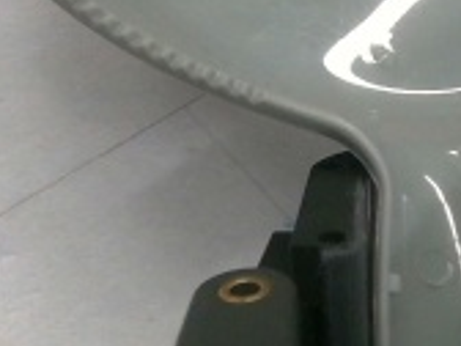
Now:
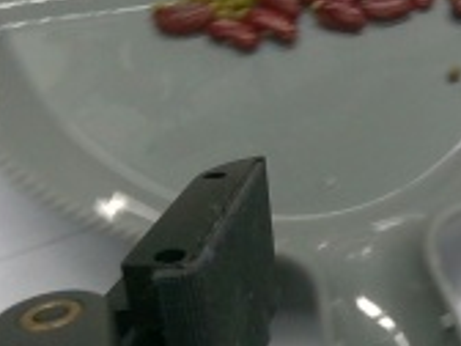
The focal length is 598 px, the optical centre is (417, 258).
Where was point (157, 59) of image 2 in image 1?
out of view
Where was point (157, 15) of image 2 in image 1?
out of view
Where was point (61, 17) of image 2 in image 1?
out of view
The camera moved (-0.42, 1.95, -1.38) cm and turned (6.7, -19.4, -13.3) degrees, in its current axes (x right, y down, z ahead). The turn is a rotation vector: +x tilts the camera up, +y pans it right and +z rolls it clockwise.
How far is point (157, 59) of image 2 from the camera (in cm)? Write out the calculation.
In image 1: out of view, so can't triangulate
Depth ≈ 18.0 cm
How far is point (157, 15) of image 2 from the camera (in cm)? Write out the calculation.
In image 1: out of view, so can't triangulate
Depth ≈ 18.4 cm
